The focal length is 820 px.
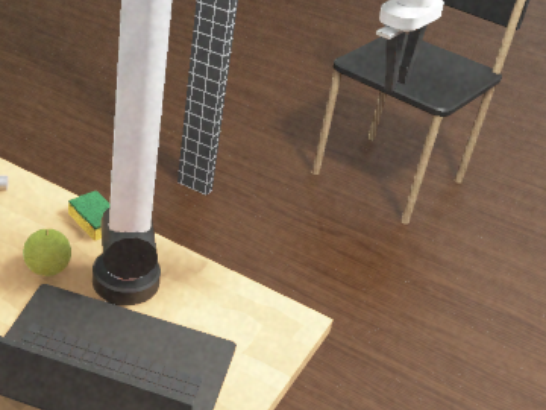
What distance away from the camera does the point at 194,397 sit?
112.0 cm

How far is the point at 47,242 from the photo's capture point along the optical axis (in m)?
1.235

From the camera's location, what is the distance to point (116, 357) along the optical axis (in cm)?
114.9

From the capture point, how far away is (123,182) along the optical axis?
1140 millimetres

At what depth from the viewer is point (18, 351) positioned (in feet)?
2.976

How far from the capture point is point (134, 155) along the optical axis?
3.644 ft

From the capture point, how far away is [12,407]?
1.063m

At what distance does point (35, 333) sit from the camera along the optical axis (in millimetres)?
1158

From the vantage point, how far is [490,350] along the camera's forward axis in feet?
8.237
